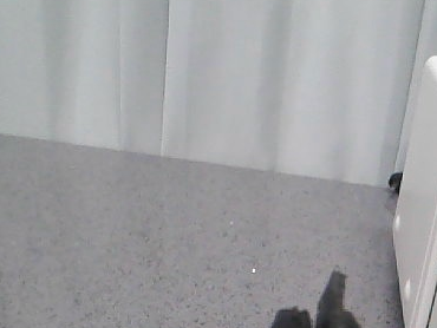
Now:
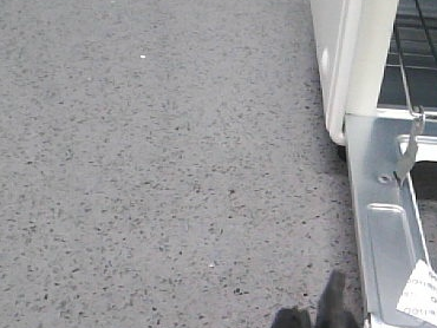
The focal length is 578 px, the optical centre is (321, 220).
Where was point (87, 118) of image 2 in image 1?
[208, 321]
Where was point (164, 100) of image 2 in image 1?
[269, 309]
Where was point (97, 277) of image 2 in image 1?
out of view
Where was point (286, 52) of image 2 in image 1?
[370, 272]
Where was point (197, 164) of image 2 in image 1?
out of view
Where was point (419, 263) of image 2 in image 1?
out of view
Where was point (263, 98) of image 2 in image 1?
hidden
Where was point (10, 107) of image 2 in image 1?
[149, 309]
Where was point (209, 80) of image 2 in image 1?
[306, 294]
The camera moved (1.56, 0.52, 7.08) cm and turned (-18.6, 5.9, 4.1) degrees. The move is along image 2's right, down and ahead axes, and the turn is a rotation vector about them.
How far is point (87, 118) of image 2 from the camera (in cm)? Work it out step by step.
In image 1: (208, 321)
Lens distortion: small
With the camera's turn undone = (208, 321) rotated by (18.6, -5.9, -4.1) degrees = (146, 142)
Parallax in x = 146 - 87 = 59 px
Pixels from centre = 146 - 321 = -175 px
Depth = (focal length * move right - pixels from centre * move ahead) / parallax = (578 * 1.56 - (-175) * 7.08) / 59 = (901.68 - (-1239)) / 59 = 2140.68 / 59 = 36.3 cm
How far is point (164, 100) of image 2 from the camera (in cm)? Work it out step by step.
In image 1: (269, 309)
Lens distortion: small
With the camera's turn undone = (269, 309) rotated by (18.6, -5.9, -4.1) degrees = (207, 125)
Parallax in x = 207 - 164 = 43 px
Pixels from centre = 207 - 321 = -114 px
Depth = (focal length * move right - pixels from centre * move ahead) / parallax = (578 * 1.56 - (-114) * 7.08) / 43 = (901.68 - (-807.12)) / 43 = 1708.8 / 43 = 39.7 cm
